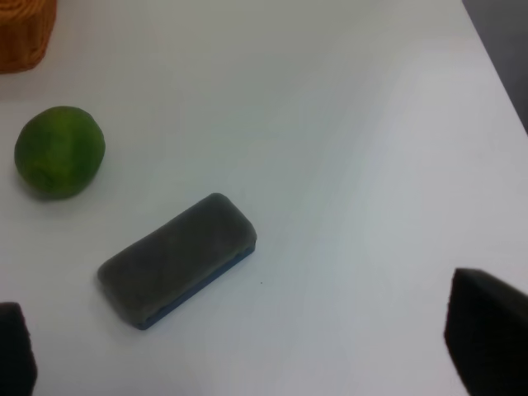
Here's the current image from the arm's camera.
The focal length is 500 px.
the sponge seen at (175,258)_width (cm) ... 4.5
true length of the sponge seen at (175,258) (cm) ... 9.4
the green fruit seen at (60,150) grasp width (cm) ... 5.6
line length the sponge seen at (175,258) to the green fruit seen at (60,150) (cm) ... 9.6
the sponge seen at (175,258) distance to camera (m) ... 0.293
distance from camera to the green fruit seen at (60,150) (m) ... 0.304
